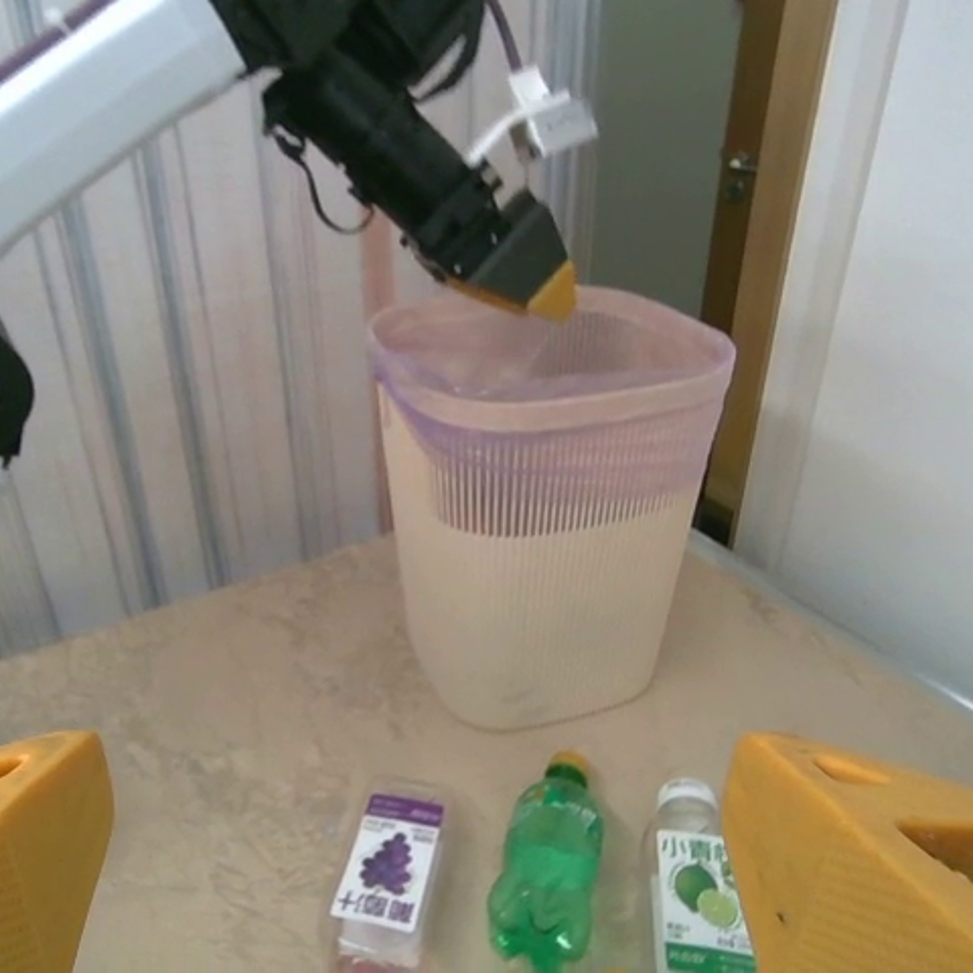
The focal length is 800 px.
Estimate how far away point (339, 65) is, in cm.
43.1
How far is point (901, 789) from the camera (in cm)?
7.5
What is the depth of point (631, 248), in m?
2.544
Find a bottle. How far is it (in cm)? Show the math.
Location: (540, 901)
Opposite edges: (504, 856), (597, 867)
Span in pixels = √((597 − 504)² + (867 − 856)²) = 94 px
Real span ≈ 5.8 cm
Distance from the camera = focal length × real span ÷ span in pixels = 800 × 5.8 ÷ 94 = 49.4 cm
